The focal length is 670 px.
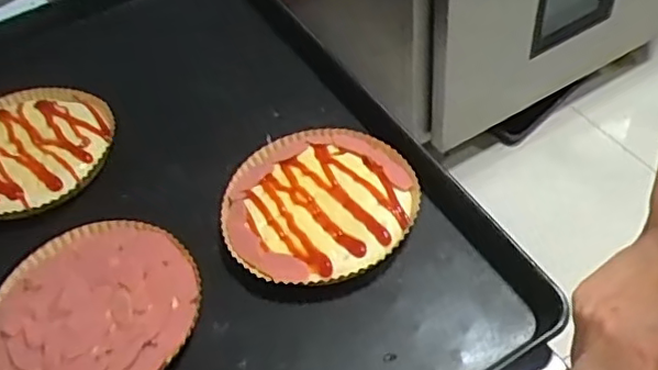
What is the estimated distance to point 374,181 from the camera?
530 millimetres

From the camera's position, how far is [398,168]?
21.10 inches

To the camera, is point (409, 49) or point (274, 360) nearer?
point (274, 360)

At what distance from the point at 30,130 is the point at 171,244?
0.195 meters

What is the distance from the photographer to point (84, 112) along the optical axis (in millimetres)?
612

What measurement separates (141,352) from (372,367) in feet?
0.513

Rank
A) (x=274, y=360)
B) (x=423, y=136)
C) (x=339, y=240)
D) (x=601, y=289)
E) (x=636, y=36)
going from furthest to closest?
(x=636, y=36) > (x=423, y=136) > (x=339, y=240) > (x=274, y=360) > (x=601, y=289)

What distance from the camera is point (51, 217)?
0.546 m

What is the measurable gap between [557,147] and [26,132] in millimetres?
1428

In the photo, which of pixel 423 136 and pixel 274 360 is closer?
pixel 274 360

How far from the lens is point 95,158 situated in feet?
1.906

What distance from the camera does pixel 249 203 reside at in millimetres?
527

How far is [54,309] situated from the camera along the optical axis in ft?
1.539

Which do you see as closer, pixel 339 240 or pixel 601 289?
pixel 601 289

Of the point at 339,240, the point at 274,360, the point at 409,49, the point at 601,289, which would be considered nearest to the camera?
the point at 601,289

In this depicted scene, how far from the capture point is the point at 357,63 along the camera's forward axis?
142.6 centimetres

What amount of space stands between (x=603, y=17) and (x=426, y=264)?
130.8 cm

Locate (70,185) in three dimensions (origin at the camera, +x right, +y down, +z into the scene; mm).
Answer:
(-214, 0, 561)

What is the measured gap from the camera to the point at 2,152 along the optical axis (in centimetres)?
58.9

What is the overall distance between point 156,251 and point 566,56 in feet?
4.652

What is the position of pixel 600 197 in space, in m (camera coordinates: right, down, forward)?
(0.738, 0.033, 1.778)

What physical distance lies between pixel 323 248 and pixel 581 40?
52.96 inches

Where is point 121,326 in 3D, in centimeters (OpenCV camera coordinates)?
(-14.3, 9.8, 46.7)
